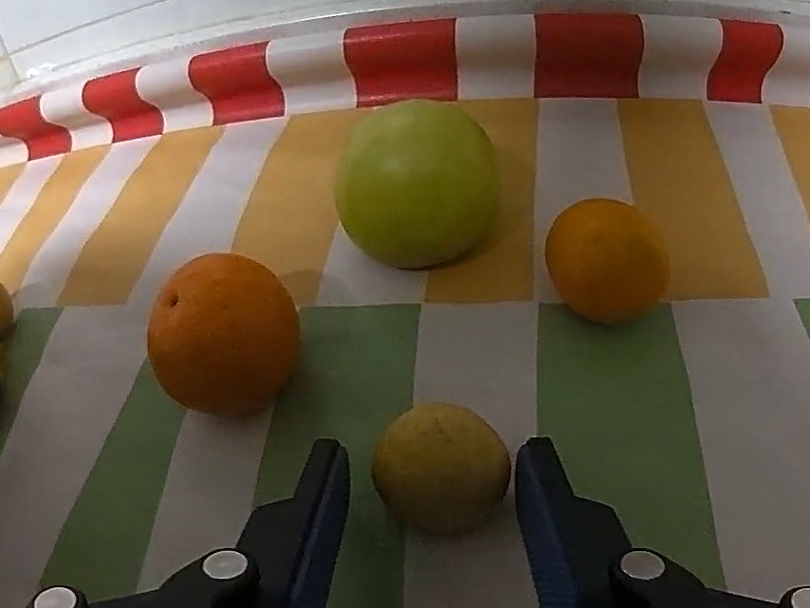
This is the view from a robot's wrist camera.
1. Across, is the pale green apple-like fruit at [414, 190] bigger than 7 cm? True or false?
false
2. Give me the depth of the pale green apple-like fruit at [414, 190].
15.4 cm
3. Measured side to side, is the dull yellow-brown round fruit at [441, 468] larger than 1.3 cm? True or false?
true
